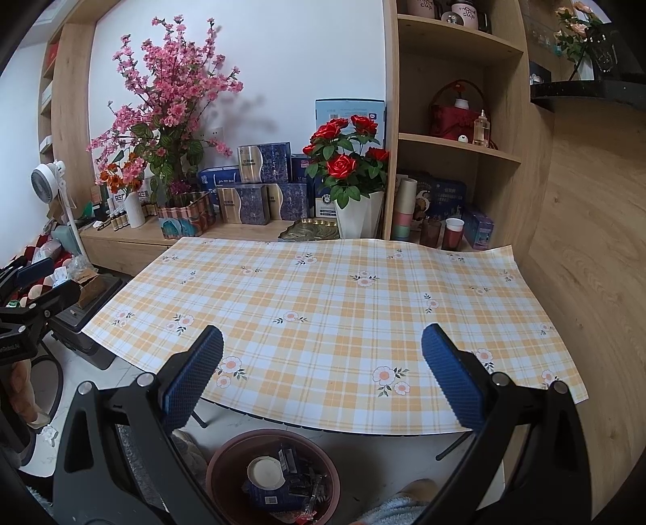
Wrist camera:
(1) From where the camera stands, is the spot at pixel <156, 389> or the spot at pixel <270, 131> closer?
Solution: spot at pixel <156, 389>
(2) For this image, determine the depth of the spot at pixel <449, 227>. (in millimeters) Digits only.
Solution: 755
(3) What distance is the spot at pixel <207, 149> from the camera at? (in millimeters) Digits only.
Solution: 1103
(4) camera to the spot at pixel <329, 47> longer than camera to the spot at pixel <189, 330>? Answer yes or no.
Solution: Yes
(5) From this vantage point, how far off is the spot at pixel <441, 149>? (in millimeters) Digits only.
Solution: 875
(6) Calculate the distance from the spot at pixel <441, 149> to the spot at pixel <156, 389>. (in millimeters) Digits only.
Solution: 1098
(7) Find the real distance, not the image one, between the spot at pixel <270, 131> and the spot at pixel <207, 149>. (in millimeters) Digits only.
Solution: 373
